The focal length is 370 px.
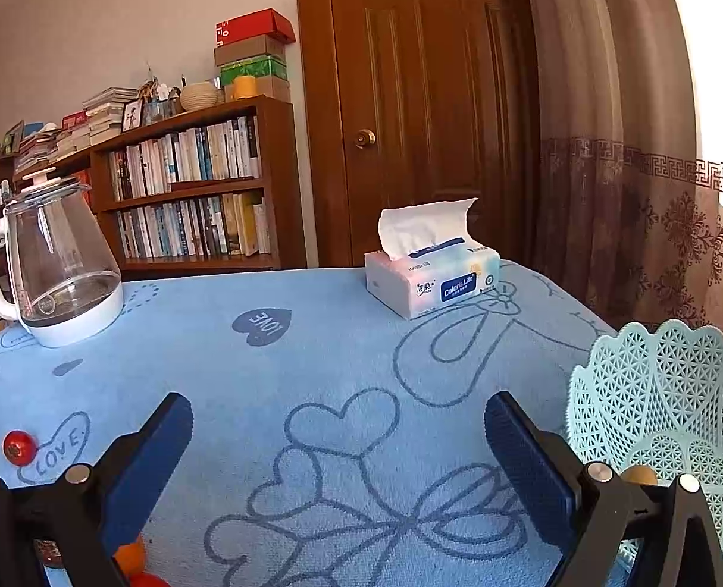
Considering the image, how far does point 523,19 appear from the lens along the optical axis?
0.91 metres

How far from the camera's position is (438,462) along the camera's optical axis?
7.75 inches

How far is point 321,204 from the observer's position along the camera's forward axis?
130.7cm

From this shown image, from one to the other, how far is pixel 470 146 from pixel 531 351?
103.3 cm

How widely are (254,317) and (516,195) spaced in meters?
1.08

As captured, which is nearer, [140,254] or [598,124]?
[598,124]

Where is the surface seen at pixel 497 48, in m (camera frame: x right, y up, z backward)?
(0.481, 0.830, -0.983)

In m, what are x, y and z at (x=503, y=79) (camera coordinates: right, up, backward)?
(0.494, 0.718, -1.023)

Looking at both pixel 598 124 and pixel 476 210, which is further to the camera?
pixel 476 210

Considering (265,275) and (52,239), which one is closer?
(52,239)

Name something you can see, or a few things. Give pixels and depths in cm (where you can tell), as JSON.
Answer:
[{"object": "white tissue pack", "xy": [431, 282], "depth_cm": 35.8}, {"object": "pale green lattice plastic basket", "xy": [696, 427]}]

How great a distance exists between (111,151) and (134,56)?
0.48 m

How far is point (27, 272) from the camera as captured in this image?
0.30 m

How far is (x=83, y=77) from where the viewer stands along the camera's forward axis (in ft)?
3.98

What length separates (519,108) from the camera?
105.1 cm

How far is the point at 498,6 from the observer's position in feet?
3.00

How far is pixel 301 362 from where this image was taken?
29.9 cm

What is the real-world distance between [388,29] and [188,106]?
28.93 inches
